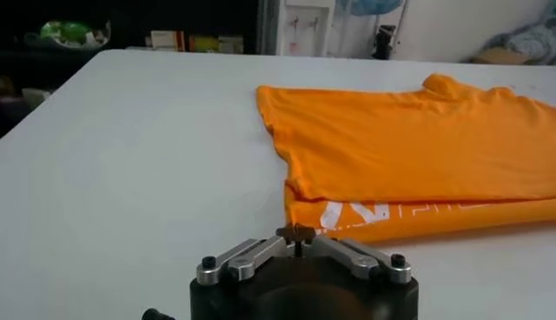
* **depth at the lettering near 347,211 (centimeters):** 27
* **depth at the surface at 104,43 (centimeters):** 151
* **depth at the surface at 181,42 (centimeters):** 163
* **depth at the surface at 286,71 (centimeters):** 56
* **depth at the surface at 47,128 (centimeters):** 34
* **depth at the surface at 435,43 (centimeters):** 204
